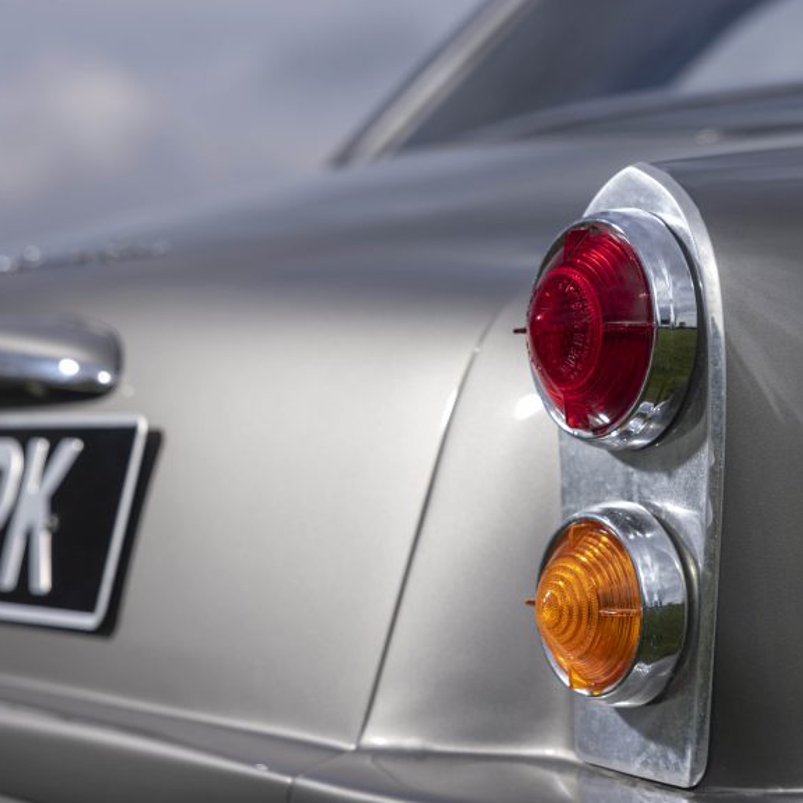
what is distance of the tail light assembly located at (x=630, y=474) to the camera
1: 44.7 inches
2: 9.9 inches
3: 21.0 inches
1
Need depth of the chrome light surround plate located at (x=674, y=502) from the camera.
1: 43.9 inches
2: 22.0 inches
3: 5.5 inches
4: 11.0 inches
1
For this image, determine the depth of the amber indicator lens located at (x=590, y=607).
1: 43.8 inches
2: 24.1 inches
3: 13.2 inches
1
In three-dimensional space, how far apart are the surface at (x=297, y=296) and the surface at (x=346, y=590)?
1: 7.4 inches
2: 12.6 inches
1
I'd like to know the distance between the chrome light surround plate located at (x=674, y=502) and the amber indicator lens located at (x=590, y=607).
1: 2.4 inches
2: 4.3 inches
1
Tell me the distance between the camera and the surface at (x=225, y=446).
1: 32.8 inches
2: 133.1 inches
3: 83.4 inches
4: 52.3 inches
4
What's the straight distance from the tail light assembly located at (x=630, y=474) over to the red tail light lens located at (x=614, y=328)?
1: 1.7 inches
2: 1.0 inches
3: 0.6 inches
4: 2.9 inches
4
